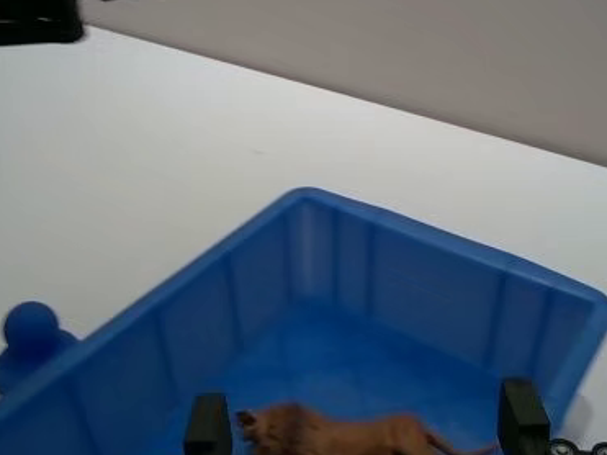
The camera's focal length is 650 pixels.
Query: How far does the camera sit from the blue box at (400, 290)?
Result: approx. 34.2cm
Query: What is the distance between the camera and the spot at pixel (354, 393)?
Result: approx. 32.7cm
